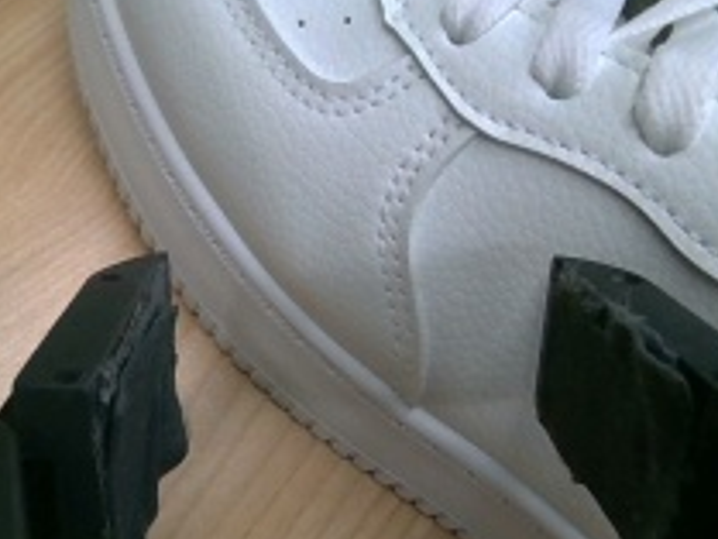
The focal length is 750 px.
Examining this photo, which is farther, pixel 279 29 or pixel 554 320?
pixel 279 29

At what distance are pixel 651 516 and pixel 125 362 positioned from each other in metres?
0.06

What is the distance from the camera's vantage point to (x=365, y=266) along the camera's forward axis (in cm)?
11.9

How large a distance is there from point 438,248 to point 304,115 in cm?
3.0

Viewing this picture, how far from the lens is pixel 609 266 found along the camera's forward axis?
0.337 feet

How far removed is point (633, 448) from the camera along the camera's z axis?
3.10 inches

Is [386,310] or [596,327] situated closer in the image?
[596,327]

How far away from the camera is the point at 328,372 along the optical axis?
132 millimetres

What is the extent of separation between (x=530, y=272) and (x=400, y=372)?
0.089ft

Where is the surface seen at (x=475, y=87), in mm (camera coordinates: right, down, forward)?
(17, -26, 111)

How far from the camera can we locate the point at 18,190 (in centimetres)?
14.9

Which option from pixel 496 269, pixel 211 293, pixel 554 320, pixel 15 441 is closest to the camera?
pixel 15 441

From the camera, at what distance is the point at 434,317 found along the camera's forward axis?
0.12 metres

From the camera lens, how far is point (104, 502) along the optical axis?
7.1 centimetres

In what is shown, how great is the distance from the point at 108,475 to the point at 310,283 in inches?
2.26

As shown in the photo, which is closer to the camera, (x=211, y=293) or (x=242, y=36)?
(x=242, y=36)

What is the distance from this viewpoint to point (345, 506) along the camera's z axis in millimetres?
147

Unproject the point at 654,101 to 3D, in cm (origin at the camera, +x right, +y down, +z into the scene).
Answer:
(3.8, -2.2, 10.2)

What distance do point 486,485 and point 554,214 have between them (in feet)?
0.16

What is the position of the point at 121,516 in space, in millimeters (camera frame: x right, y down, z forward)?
(-25, 26, 76)

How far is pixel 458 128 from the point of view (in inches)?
4.42

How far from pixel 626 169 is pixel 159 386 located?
0.222 ft

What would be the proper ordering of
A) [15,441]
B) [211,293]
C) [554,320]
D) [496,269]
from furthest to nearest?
[211,293]
[496,269]
[554,320]
[15,441]
